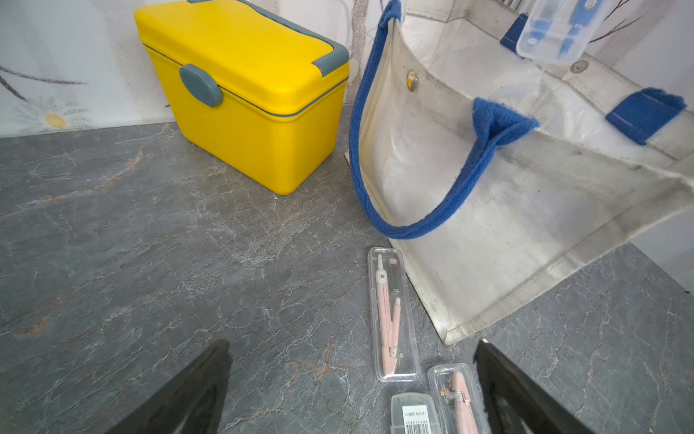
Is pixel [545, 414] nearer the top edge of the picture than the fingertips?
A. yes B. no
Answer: B
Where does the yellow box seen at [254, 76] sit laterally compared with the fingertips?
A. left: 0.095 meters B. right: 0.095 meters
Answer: A
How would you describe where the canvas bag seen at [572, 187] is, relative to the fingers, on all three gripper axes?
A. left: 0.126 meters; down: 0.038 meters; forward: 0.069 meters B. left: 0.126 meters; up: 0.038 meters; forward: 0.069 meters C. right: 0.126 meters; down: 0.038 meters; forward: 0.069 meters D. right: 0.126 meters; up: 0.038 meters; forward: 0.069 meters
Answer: D
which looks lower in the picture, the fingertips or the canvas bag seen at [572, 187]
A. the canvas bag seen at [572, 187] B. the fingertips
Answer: B
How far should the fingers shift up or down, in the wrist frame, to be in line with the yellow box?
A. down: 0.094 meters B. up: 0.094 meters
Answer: B
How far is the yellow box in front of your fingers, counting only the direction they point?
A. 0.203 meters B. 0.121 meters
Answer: A
